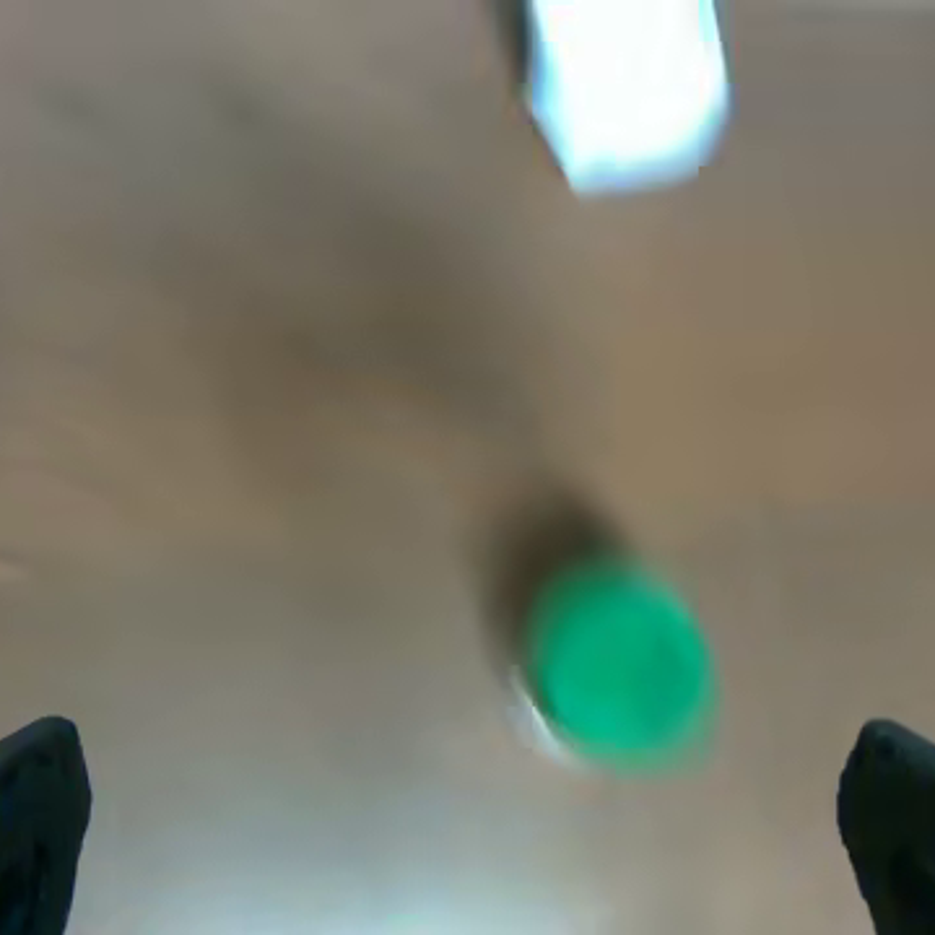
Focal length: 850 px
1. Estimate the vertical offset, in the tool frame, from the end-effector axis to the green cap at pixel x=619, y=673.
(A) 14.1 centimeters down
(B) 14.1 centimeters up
(A) 14.1 centimeters down
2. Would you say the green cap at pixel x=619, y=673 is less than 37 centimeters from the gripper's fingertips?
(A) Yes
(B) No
(A) Yes
